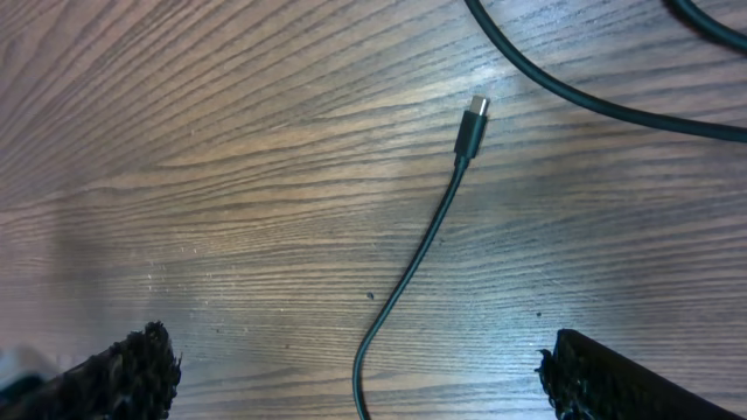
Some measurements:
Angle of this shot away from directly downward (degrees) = 28
